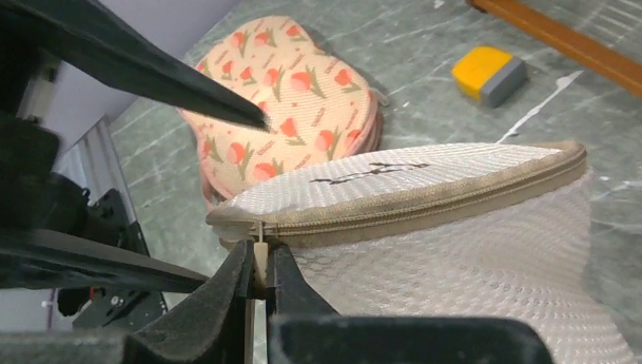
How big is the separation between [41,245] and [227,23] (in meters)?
0.66

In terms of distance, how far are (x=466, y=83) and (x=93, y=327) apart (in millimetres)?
467

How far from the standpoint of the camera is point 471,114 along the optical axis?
1.378 feet

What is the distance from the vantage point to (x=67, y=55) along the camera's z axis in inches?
5.47

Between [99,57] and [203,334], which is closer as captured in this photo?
[203,334]

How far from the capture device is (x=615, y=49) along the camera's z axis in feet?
1.27

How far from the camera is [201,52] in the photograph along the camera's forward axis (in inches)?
27.93

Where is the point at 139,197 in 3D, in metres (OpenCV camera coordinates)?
(-0.244, 0.021, 0.595)

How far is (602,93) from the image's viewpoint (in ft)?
1.23

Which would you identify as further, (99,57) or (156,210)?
(156,210)

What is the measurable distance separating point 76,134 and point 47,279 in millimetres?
721

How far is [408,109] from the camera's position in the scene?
457mm

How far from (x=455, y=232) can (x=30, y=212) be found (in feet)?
0.46

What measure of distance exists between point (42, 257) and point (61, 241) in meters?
0.01

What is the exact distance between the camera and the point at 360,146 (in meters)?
0.42

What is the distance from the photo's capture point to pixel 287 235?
14.0 cm

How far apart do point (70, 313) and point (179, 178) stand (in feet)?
0.69

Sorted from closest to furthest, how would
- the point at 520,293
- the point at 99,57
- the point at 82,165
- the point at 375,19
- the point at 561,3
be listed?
the point at 99,57
the point at 520,293
the point at 561,3
the point at 375,19
the point at 82,165

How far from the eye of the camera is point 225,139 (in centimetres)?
50.6

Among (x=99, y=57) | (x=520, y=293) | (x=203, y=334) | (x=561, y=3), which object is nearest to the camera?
(x=203, y=334)

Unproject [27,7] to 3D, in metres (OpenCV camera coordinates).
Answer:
(-0.078, -0.046, 0.116)

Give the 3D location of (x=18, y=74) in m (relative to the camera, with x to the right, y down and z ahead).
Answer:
(-0.099, -0.035, 0.142)

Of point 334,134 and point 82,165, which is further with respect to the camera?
point 82,165
